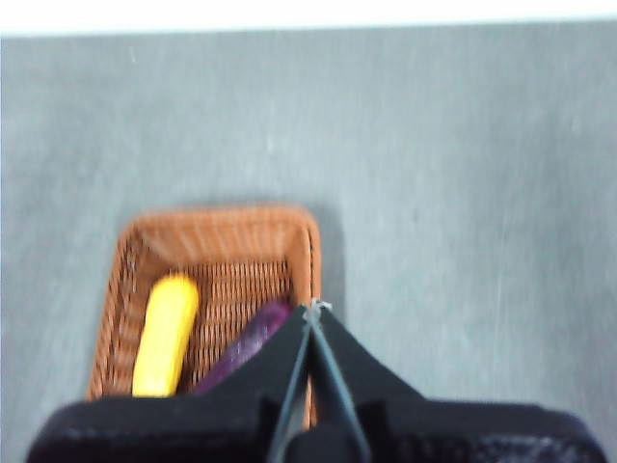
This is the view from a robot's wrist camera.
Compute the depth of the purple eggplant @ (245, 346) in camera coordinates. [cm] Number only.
37.8
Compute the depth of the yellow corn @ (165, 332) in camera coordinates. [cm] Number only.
38.3
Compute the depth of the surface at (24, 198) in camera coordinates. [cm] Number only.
51.2
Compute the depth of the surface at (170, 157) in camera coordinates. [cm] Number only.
52.1
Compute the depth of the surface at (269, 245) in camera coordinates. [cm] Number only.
44.4
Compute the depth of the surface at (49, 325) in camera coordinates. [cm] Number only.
45.0
